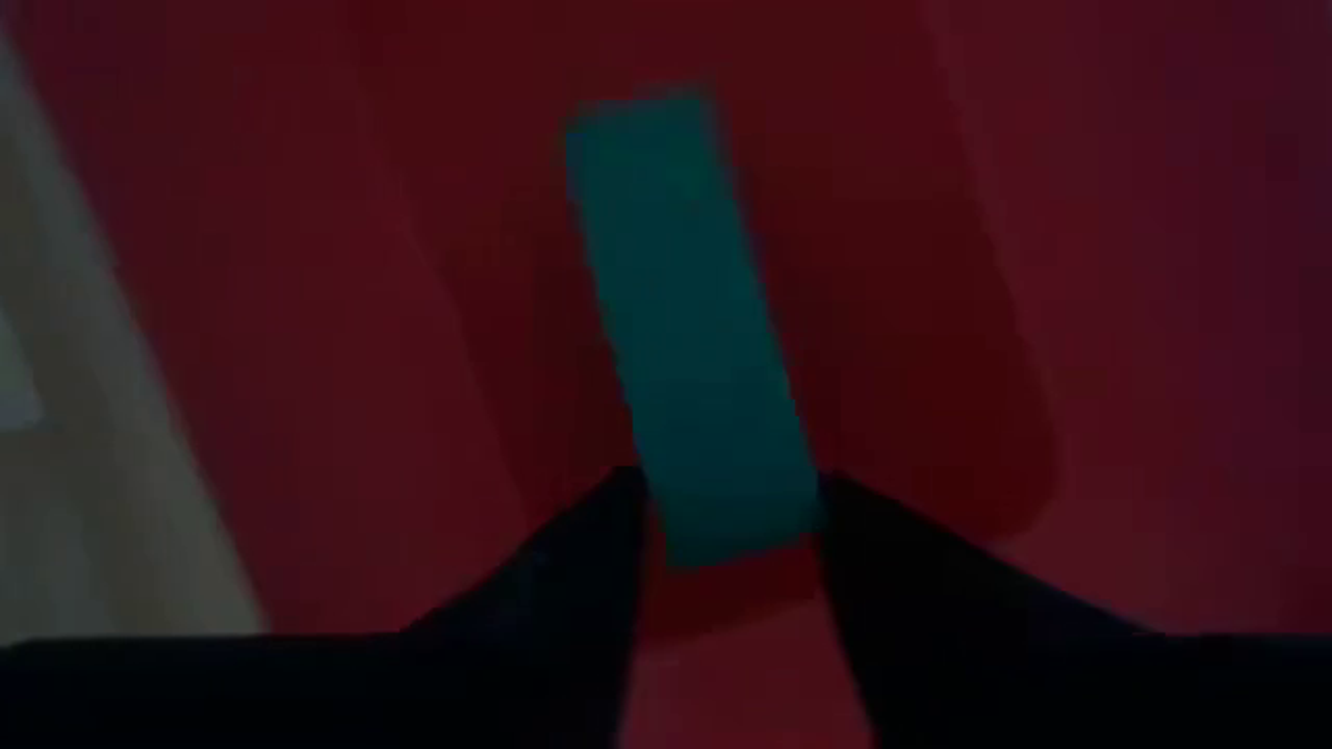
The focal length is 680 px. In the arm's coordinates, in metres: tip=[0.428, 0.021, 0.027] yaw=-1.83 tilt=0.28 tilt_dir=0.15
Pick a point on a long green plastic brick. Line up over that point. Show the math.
Long green plastic brick: at (694, 336)
Going straight down, the gripper lands at: (739, 495)
Error right in the image ~ -0.007 m
Error up in the image ~ 0.026 m
Image right, in the arm's axes = (cos(yaw), sin(yaw)) = (cos(-1.83), sin(-1.83)) = (-0.256, -0.967)
Image up, in the arm's axes = (-sin(yaw), cos(yaw)) = (0.967, -0.256)
Move = error right * image right + error up * image up = -0.007 * (-0.256, -0.967) + 0.026 * (0.967, -0.256) = (0.027, 0.000) m
Goal = tip + move = (0.428, 0.021) + (0.027, 0.000) = (0.455, 0.021) m
Length of the move = sqrt(0.027**2 + 0.000**2) = 0.027 m
Already lined up (within 0.02 m)? 0.027 >= 0.02, so no
